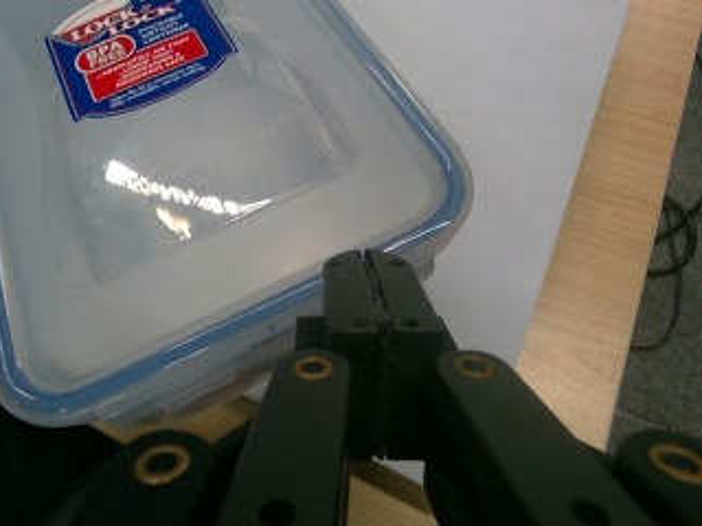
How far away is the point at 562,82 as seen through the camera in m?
0.221

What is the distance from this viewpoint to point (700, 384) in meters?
0.825

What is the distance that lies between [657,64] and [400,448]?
9.93 inches

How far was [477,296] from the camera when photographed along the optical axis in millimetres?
182

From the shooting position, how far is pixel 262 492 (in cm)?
4.9

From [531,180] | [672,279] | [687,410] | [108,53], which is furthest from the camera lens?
[672,279]

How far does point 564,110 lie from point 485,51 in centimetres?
4.8

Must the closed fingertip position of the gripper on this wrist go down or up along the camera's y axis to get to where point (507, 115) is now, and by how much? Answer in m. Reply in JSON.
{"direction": "up", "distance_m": 0.072}

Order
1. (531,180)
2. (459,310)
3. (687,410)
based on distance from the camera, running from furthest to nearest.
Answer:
(687,410)
(531,180)
(459,310)

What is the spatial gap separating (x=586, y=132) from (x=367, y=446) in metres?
0.187

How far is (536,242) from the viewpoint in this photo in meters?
0.192

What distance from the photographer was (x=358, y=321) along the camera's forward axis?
81 mm

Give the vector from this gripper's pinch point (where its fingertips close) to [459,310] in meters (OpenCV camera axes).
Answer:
(0.038, 0.011, 0.066)

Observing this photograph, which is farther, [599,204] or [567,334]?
[599,204]

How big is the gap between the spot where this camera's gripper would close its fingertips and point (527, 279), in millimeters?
99

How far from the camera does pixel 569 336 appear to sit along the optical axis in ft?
0.606

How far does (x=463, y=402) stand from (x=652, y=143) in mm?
212

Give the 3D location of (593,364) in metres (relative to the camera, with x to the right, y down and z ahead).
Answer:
(0.089, 0.038, 0.180)

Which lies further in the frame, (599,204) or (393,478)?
(599,204)

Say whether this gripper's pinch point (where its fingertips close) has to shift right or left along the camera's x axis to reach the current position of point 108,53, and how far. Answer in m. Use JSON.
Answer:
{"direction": "left", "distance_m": 0.075}

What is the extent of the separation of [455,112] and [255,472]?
19.6cm

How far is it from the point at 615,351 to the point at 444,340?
13.3 centimetres

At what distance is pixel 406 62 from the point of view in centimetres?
23.0

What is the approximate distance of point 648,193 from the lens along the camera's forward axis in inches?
8.32

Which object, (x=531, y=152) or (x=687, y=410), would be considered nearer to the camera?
(x=531, y=152)

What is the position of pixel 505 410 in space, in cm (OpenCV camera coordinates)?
(2.0, 1.9, 6.2)

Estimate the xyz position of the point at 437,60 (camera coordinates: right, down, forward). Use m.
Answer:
(0.041, -0.097, 0.230)
